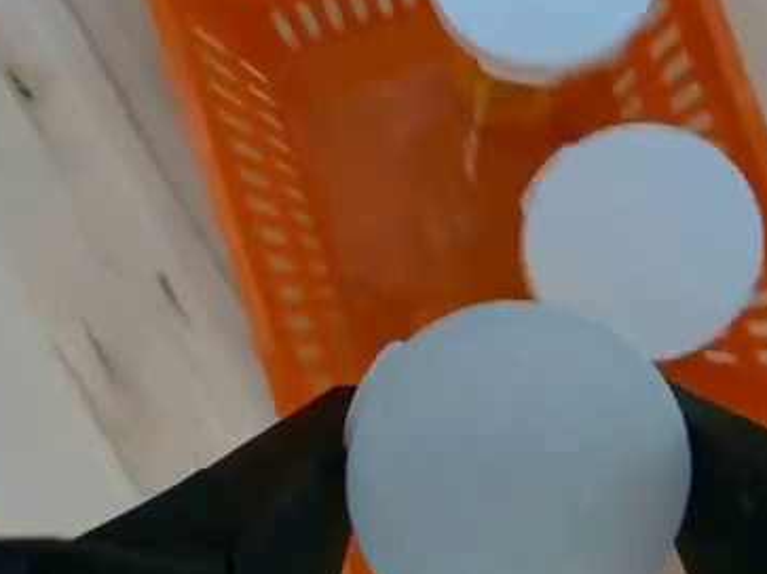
Relative to my gripper, is the white cap at <400, 437> on the left or the right? Left.
Estimate the camera's range to the white cap at <400, 437>. Roughly 8.5 centimeters.
Can you tell me the distance from the gripper's fingers to the pill bottle at <512, 471>? Roughly 2.4 centimeters.
